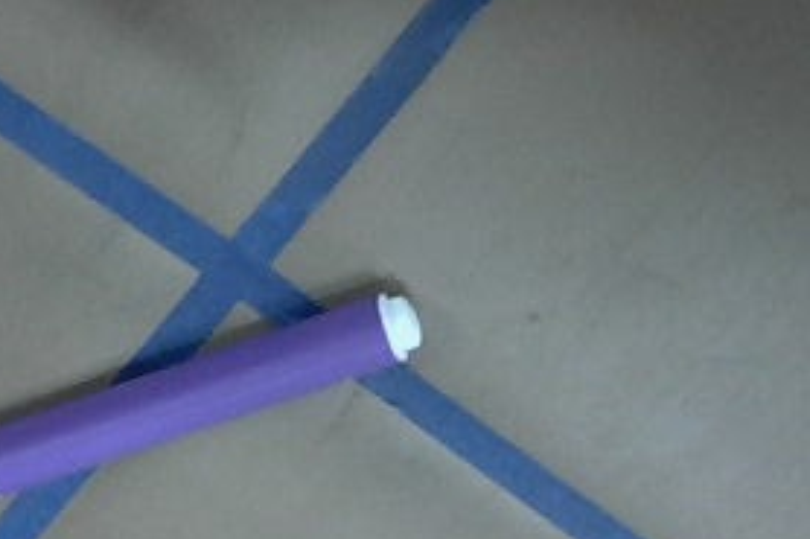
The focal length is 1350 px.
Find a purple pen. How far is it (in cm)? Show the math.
Pixel: (362, 339)
Edges: (112, 388), (135, 454)
Size in the image = sqrt((135 - 112)^2 + (454 - 388)^2) = 70 px
Real size ≈ 1.5 cm
Depth = focal length * real size / size in the image = 1350 * 1.5 / 70 = 28.9 cm
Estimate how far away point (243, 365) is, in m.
0.284
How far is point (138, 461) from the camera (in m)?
0.297
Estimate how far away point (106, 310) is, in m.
0.288
